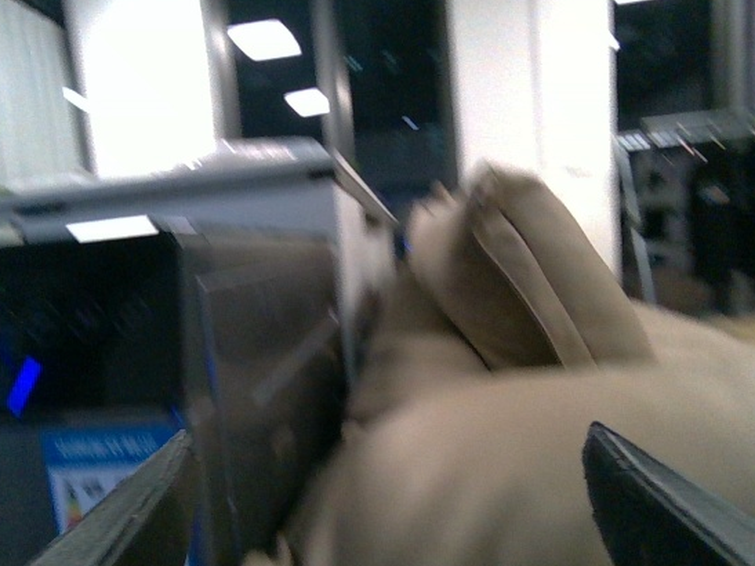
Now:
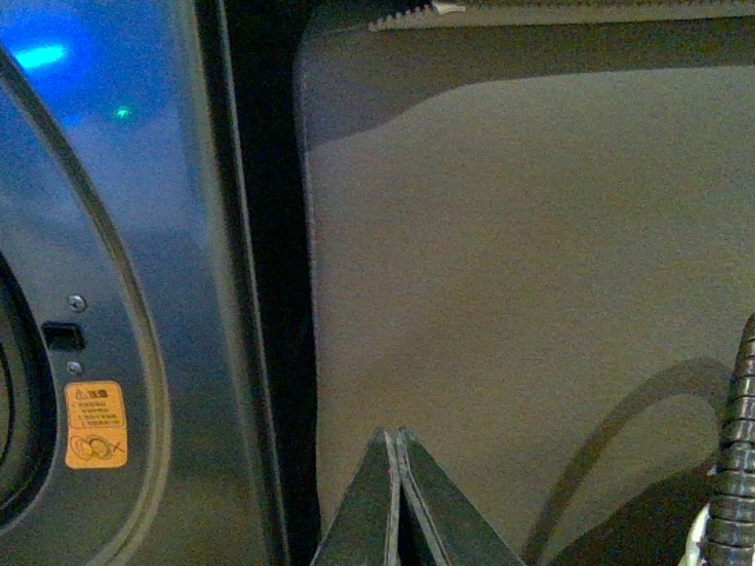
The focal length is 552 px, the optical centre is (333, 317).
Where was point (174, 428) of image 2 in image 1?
out of view
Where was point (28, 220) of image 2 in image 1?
out of view
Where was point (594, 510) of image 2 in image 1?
out of view
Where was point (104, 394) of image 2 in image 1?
out of view
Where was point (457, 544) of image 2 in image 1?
on the gripper
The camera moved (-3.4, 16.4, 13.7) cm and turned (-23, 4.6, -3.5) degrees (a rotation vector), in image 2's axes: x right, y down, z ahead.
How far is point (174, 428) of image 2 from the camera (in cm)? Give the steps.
Same point in image 1: out of view, so can't triangulate
Depth by eye ~ 29.2 cm
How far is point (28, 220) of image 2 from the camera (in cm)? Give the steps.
Same point in image 1: out of view, so can't triangulate
Depth by eye ~ 24.4 cm
